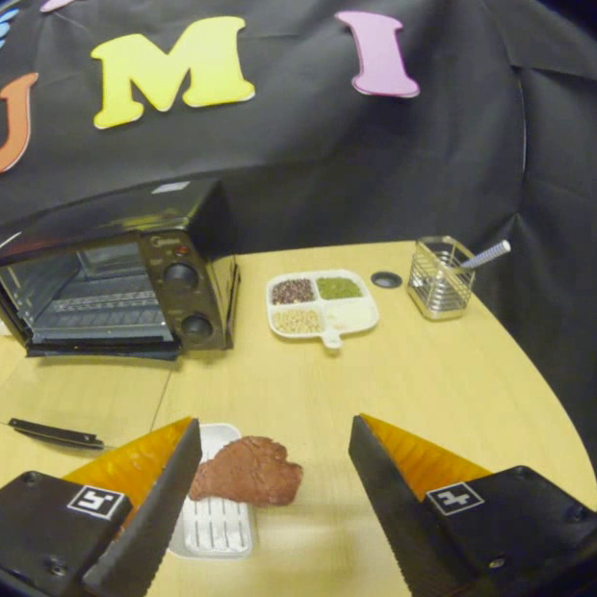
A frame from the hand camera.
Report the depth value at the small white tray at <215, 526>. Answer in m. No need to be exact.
I'd estimate 0.18 meters.

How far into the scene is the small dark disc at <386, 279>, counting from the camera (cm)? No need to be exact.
That's 51 centimeters.

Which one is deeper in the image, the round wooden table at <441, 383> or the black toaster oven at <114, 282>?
The farther one is the black toaster oven.

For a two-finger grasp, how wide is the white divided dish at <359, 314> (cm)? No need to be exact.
The white divided dish at <359, 314>: about 16 centimeters.

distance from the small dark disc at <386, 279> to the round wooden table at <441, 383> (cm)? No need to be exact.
approx 24 centimeters

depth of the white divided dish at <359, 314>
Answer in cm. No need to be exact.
It's 43 centimeters away.

